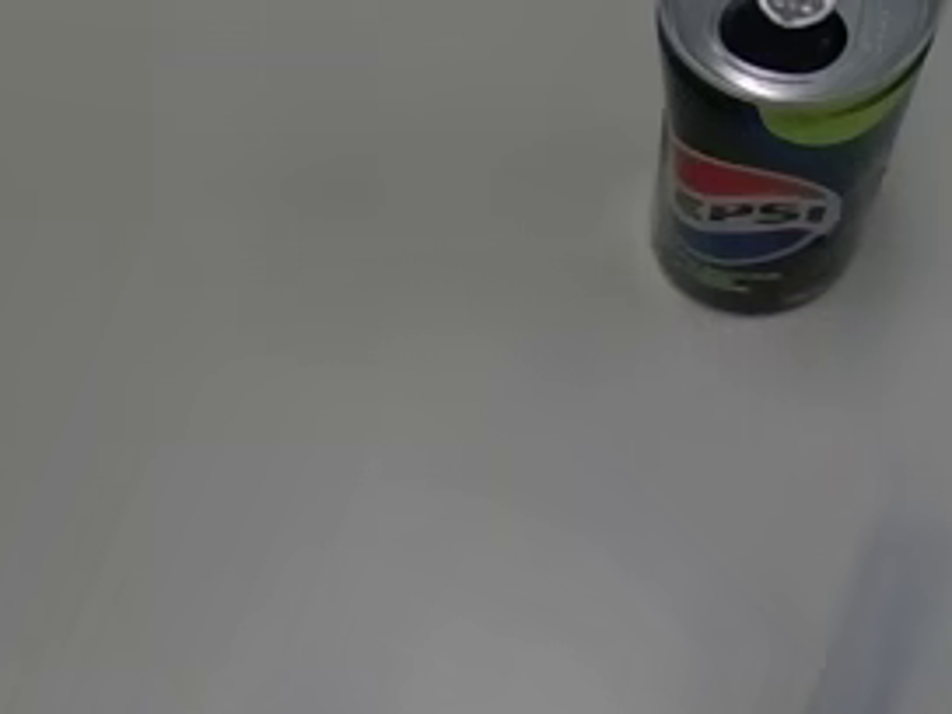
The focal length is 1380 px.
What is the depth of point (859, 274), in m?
0.342
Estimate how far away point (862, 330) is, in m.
0.337
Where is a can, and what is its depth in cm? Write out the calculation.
Location: (792, 96)
Edges: (663, 65), (902, 118)
Apparent size = √((902 − 663)² + (118 − 65)²) = 245 px
Real size ≈ 4.7 cm
Depth = focal length × real size / apparent size = 1380 × 4.7 / 245 = 26.5 cm
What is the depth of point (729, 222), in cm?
30.0
